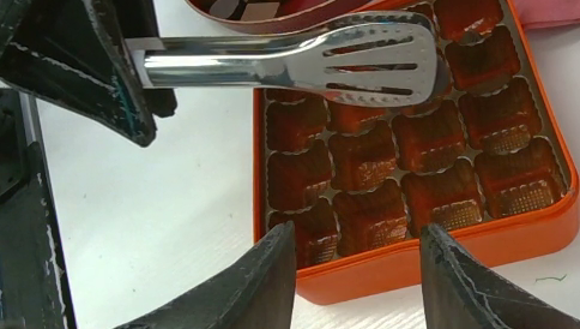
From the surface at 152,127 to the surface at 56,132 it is 325 millimeters.
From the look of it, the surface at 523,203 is 290 millimeters from the camera.
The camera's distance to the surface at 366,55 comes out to 250 millimeters.
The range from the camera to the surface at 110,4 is 250 millimeters.
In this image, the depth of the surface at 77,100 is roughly 280 millimeters.
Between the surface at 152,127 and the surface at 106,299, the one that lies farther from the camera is the surface at 106,299.
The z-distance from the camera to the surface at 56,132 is 567 millimeters.
